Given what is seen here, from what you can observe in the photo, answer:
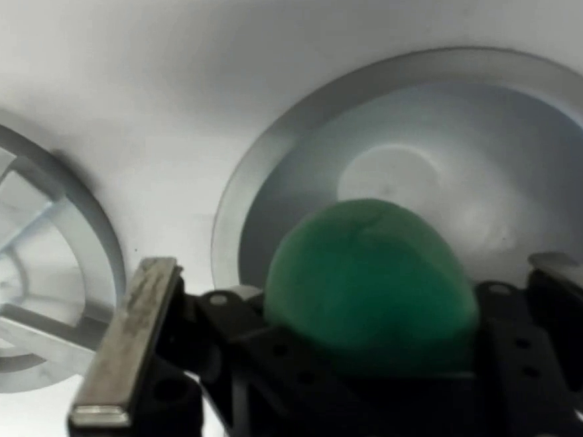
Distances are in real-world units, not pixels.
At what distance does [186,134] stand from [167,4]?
4.1 centimetres

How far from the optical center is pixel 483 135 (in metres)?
0.168

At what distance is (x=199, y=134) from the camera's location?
0.166m

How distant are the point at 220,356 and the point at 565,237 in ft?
0.465

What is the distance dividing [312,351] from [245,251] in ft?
0.301

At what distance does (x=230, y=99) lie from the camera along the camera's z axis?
160mm

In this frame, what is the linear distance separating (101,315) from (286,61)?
0.120 metres

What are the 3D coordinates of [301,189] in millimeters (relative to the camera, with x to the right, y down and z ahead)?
(3, -11, 177)

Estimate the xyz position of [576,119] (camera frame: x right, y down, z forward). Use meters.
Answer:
(0.091, -0.032, 0.162)

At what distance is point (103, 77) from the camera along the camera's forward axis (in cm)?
15.6

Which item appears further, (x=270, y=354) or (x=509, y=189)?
(x=509, y=189)

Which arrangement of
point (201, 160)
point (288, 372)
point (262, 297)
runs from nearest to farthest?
point (288, 372), point (262, 297), point (201, 160)

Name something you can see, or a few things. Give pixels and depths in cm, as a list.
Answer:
- green sponge (371,289): 10.4 cm
- sink (540,176): 17.4 cm

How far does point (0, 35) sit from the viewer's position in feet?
0.489

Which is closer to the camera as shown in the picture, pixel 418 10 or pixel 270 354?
pixel 270 354

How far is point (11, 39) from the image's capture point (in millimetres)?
150

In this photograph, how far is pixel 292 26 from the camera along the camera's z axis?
150mm

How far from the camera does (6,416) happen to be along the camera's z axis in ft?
0.757
